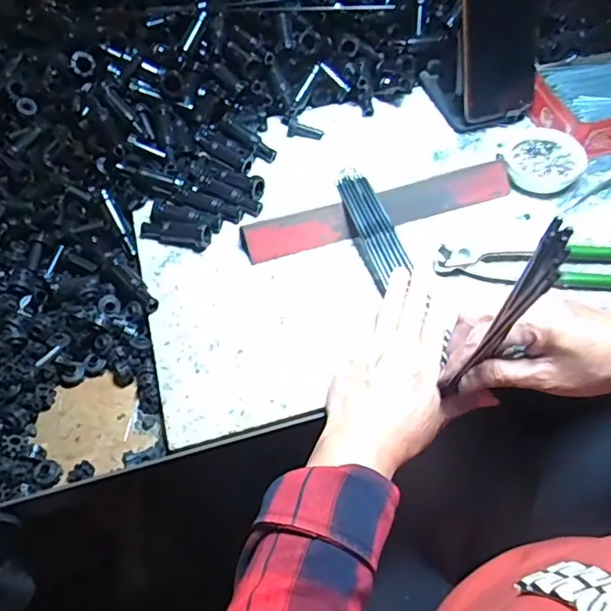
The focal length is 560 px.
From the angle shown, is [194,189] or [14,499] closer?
[14,499]

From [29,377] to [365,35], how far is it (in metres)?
0.509

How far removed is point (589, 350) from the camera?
35.6 cm

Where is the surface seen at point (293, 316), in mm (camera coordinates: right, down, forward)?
(-10, 10, 489)

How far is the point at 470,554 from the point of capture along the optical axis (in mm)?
1043

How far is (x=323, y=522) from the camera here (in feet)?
1.109

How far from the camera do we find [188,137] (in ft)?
1.986

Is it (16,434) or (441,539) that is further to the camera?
(441,539)

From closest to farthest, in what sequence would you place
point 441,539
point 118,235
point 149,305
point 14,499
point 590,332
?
1. point 590,332
2. point 14,499
3. point 149,305
4. point 118,235
5. point 441,539

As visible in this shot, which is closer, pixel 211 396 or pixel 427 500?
pixel 211 396

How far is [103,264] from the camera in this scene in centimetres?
52.2

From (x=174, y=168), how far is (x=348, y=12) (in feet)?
0.859

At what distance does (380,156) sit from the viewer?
61.0 centimetres

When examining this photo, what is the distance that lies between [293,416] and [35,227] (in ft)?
1.052

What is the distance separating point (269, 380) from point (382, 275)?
13.5 centimetres

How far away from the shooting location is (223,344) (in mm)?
472

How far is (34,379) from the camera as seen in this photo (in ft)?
1.523

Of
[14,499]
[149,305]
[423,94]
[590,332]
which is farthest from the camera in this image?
[423,94]

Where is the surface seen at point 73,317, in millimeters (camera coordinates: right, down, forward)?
(-200, 10, 486)

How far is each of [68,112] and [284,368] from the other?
0.338m

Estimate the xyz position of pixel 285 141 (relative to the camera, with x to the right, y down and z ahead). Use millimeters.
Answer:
(-22, -183, 629)

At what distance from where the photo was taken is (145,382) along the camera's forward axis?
46.8 centimetres

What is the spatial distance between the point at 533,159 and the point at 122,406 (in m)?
0.460
